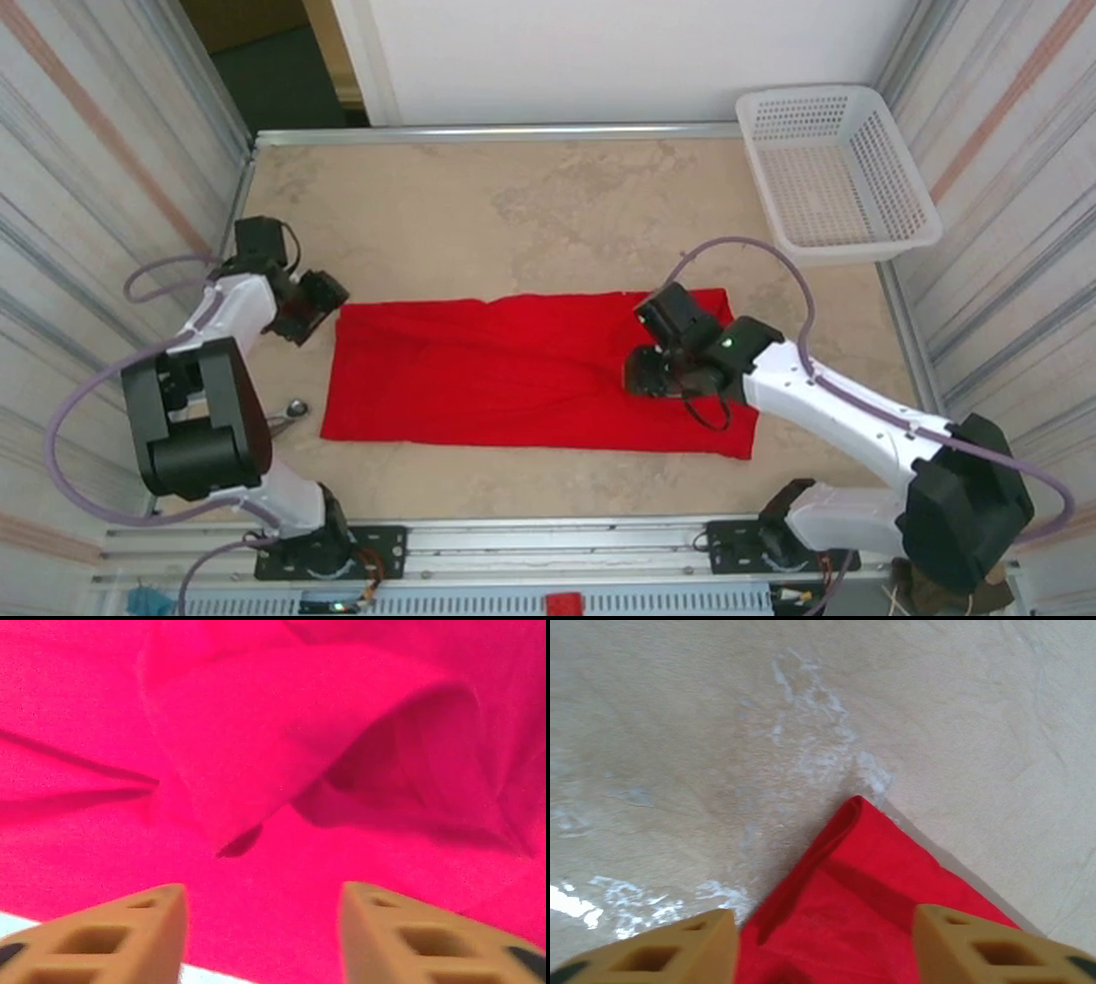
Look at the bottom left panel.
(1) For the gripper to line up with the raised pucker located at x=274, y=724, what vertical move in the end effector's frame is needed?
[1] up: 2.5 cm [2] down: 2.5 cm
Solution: [1]
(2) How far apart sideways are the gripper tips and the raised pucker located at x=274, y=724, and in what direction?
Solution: right: 0.3 cm
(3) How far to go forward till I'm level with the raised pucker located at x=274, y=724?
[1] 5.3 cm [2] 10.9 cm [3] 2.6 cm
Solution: [1]
